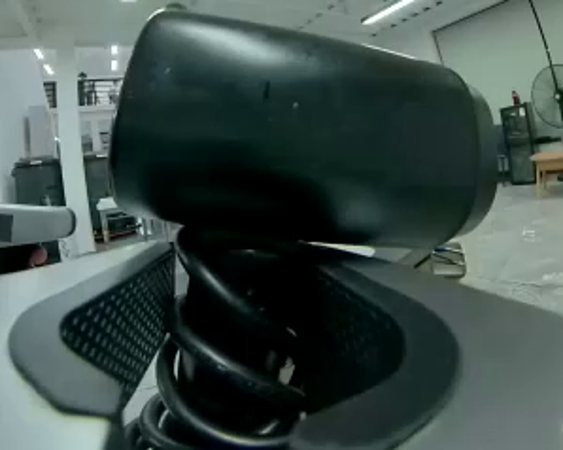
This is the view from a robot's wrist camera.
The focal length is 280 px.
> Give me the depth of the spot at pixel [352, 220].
~0.09 metres
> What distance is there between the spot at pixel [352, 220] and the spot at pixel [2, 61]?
~4.31 metres
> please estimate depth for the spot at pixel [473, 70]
~3.70 metres
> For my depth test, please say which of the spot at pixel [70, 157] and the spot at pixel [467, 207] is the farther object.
the spot at pixel [70, 157]
